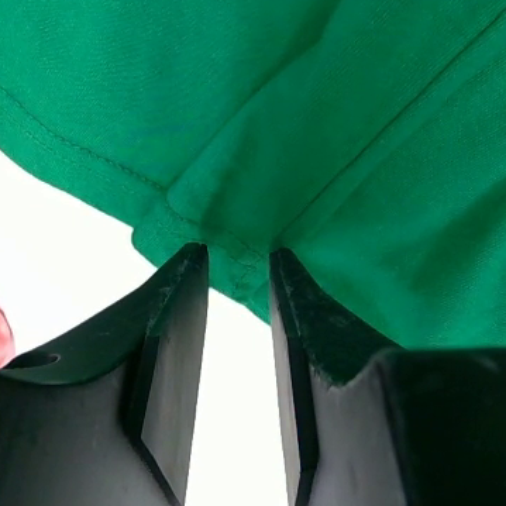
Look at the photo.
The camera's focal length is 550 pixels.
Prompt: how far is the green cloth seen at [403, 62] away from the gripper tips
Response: 7 centimetres.

